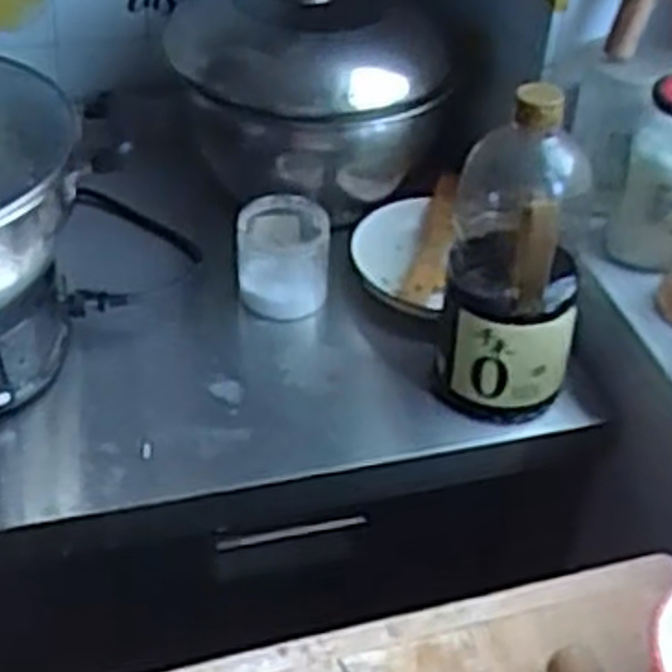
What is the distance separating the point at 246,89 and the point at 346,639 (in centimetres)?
53.5

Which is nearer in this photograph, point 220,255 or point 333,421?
point 333,421

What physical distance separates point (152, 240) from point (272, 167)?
0.484ft

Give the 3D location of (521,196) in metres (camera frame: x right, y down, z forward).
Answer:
(0.151, -0.114, 0.943)

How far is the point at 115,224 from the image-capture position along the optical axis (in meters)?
1.185

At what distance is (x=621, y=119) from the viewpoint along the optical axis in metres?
1.012

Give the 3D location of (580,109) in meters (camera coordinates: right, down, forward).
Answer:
(0.227, -0.211, 1.073)

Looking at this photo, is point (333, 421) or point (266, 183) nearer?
point (333, 421)

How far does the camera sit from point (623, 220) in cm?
103.1

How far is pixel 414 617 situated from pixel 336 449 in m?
0.200

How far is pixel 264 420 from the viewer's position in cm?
98.5

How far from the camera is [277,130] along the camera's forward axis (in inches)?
42.60

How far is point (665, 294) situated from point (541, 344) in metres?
0.134

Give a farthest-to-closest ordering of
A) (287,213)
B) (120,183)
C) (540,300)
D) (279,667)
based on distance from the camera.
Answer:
1. (120,183)
2. (287,213)
3. (540,300)
4. (279,667)

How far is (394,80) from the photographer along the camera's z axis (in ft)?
3.478

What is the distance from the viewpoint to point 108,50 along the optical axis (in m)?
1.269

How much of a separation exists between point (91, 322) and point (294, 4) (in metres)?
0.352

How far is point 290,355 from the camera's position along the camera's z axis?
105.7cm

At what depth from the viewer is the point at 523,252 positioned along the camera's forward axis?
0.882 metres

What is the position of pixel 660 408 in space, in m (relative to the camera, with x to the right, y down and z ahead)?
(0.265, 0.059, 0.960)

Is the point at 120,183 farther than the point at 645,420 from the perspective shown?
Yes

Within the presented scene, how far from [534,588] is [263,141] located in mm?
503

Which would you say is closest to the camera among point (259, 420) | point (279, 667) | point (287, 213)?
point (279, 667)
